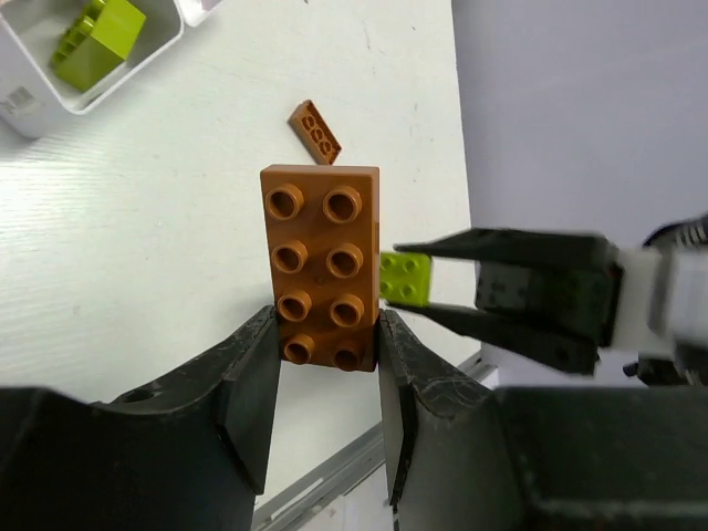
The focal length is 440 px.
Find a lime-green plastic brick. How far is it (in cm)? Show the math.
Location: (100, 39)
Opposite edges: (74, 23), (121, 62)
Apparent size = √((121 − 74)² + (62 − 23)²) = 61 px
Real size ≈ 3.1 cm
Distance = focal length × real size / apparent size = 440 × 3.1 / 61 = 22.4 cm
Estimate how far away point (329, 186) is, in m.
0.12
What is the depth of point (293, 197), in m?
0.12
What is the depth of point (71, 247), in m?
0.27
